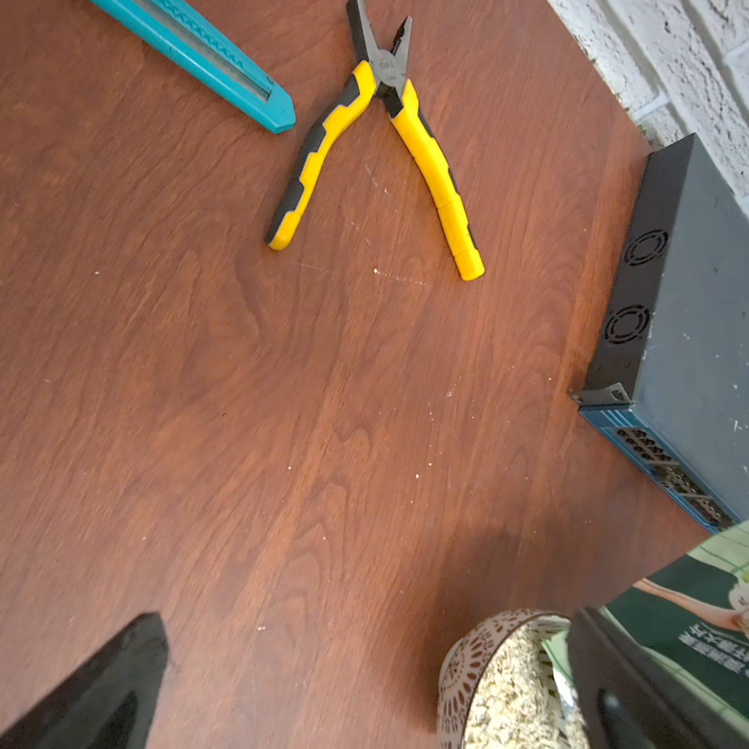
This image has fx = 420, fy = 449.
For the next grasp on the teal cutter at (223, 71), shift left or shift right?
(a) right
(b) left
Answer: (b)
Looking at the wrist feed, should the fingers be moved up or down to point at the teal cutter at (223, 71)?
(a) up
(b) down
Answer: (a)
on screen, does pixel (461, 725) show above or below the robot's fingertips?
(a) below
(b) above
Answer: (a)
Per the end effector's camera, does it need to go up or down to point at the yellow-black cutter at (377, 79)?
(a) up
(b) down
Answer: (a)
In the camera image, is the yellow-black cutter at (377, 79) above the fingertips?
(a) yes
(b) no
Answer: (a)
